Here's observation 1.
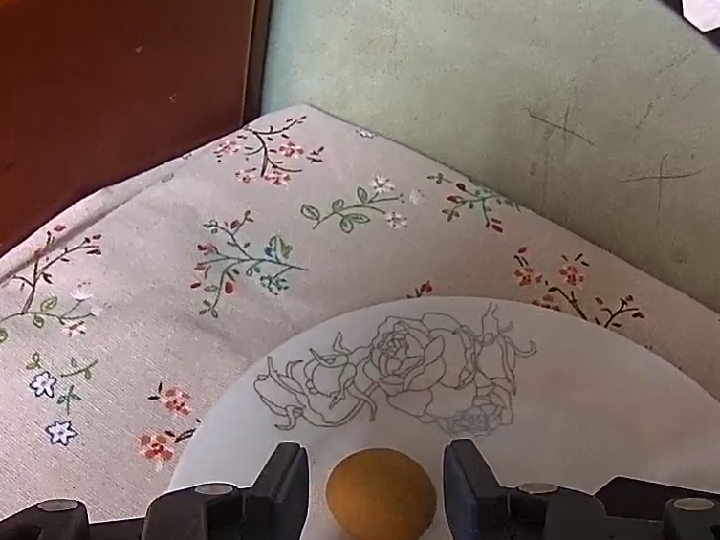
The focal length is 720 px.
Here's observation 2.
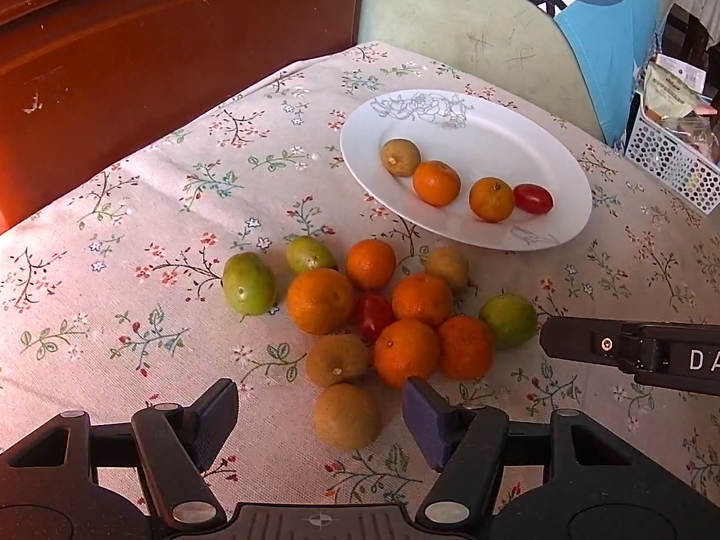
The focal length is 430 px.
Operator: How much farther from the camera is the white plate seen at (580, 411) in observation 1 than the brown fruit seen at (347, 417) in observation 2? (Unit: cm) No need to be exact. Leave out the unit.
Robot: 7
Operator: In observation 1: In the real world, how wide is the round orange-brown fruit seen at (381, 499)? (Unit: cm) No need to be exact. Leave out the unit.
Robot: 3
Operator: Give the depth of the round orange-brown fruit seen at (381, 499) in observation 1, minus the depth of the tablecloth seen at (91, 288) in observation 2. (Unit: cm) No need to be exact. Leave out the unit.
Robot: -4
